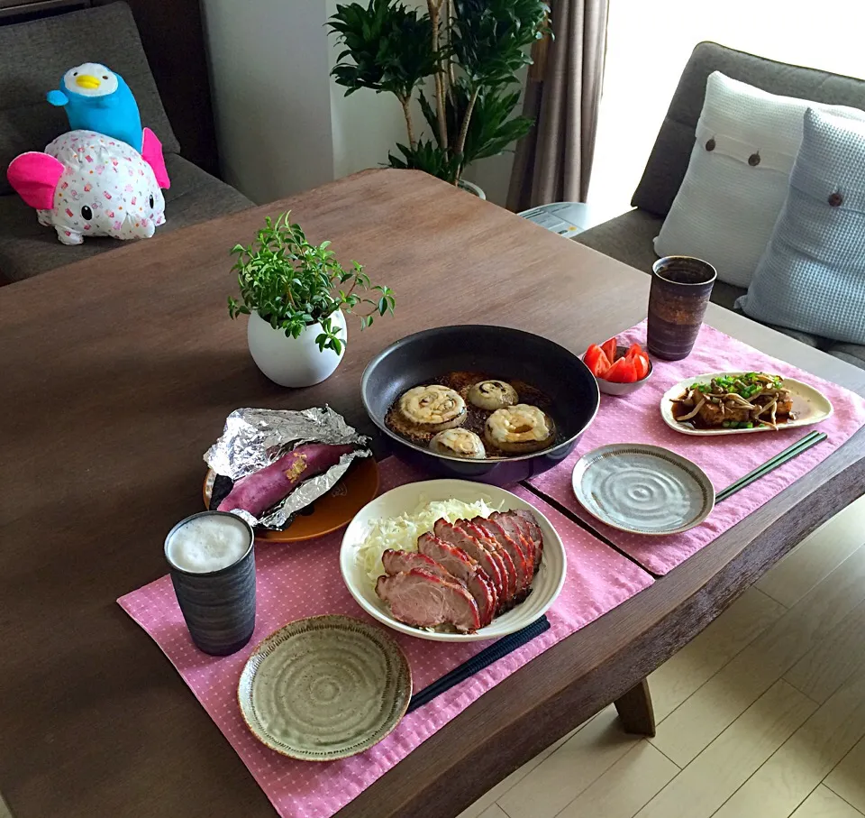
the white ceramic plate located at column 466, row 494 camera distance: 136.7 cm
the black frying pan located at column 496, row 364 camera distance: 155.9 cm
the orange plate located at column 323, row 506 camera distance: 138.5 cm
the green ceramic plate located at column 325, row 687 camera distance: 120.1 cm
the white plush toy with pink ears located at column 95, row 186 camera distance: 246.3 cm
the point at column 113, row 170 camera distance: 248.7 cm
